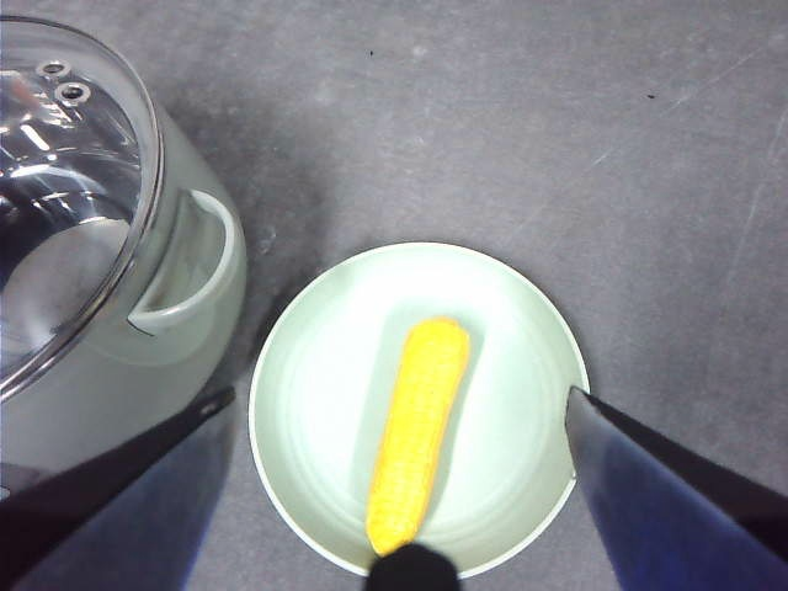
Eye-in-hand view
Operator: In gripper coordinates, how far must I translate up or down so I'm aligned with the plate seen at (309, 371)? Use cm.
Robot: Down 10.4 cm.
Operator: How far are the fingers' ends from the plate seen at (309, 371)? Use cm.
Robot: 23.5 cm.
